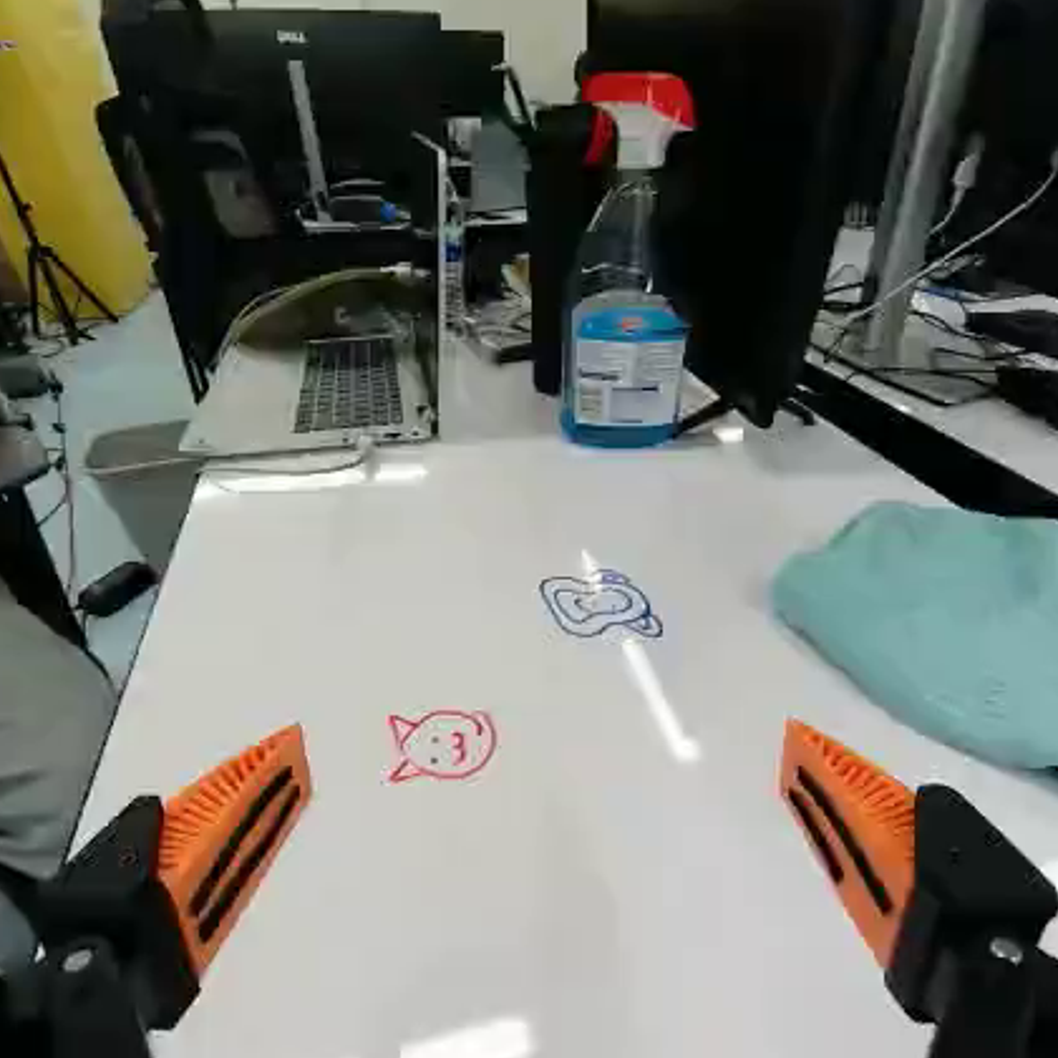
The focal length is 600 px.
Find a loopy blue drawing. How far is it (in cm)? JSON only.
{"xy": [595, 605], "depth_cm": 38.2}
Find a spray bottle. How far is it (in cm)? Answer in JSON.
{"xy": [623, 358], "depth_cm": 50.9}
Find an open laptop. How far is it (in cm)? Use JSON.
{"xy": [348, 386], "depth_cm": 63.1}
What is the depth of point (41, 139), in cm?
280.6
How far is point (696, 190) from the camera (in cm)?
53.7
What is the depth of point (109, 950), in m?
0.104
